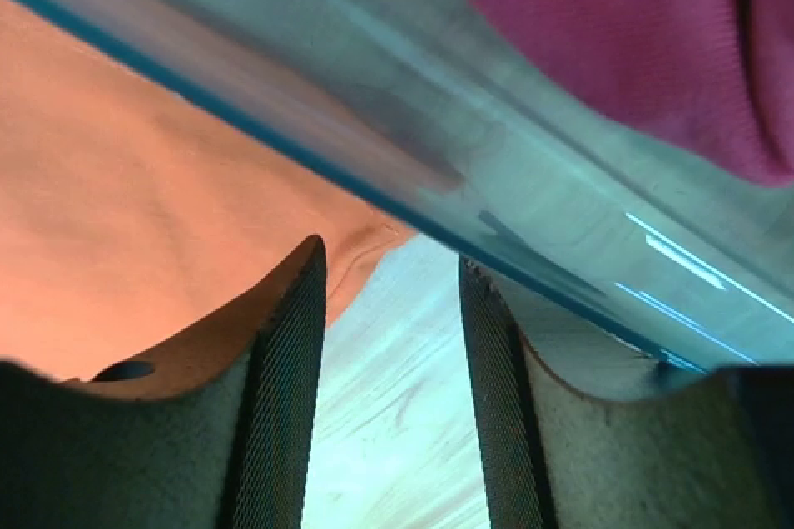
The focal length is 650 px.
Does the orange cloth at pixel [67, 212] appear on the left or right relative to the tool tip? left
